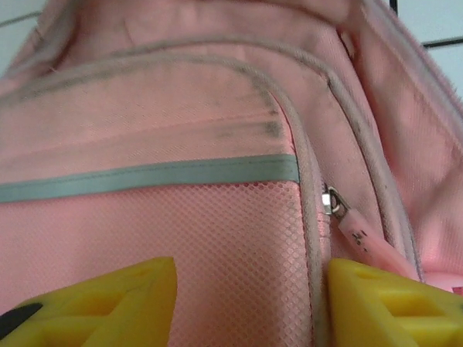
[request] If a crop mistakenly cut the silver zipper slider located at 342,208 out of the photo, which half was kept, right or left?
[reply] left
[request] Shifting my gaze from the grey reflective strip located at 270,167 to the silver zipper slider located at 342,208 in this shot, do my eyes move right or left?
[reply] right
